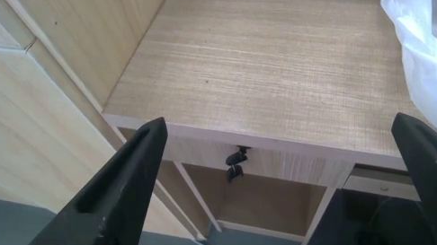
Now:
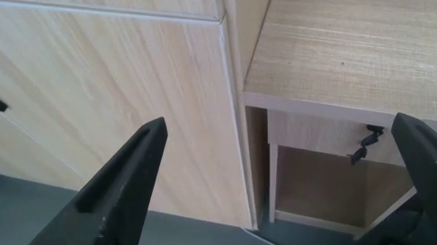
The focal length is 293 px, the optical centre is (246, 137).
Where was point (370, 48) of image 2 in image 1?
[239, 65]
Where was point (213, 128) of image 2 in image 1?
[92, 147]
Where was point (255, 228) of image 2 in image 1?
[202, 238]
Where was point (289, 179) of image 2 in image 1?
[233, 188]
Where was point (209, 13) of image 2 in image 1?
[10, 42]
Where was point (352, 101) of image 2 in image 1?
[205, 121]
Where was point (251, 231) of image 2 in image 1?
[199, 242]
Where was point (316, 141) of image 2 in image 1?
[202, 157]
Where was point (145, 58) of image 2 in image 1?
out of view
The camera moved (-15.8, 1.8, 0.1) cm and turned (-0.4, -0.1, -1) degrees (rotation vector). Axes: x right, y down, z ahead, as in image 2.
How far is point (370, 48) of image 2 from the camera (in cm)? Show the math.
Same point in image 1: (239, 65)
Lens distortion: small
Without the rotation = (239, 65) rotated by (0.4, 0.1, 1) degrees = (241, 63)
Disparity in x = 241 - 370 = -129 px
Pixels from centre = 241 - 246 = -5 px
Depth = (focal length * move right - pixels from centre * move ahead) / disparity = (293 * (-15.8) - (-5) * 0.1) / (-129) = (-4629.4 - (-0.5)) / (-129) = -4628.9 / (-129) = 35.9 cm
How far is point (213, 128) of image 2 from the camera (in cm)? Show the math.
Same point in image 1: (92, 147)
Lens distortion: small
Without the rotation = (92, 147) rotated by (0.4, 0.1, 1) degrees = (93, 142)
Disparity in x = 93 - 213 = -120 px
Pixels from centre = 93 - 246 = -153 px
Depth = (focal length * move right - pixels from centre * move ahead) / disparity = (293 * (-15.8) - (-153) * 0.1) / (-120) = (-4629.4 - (-15.3)) / (-120) = -4614.1 / (-120) = 38.5 cm
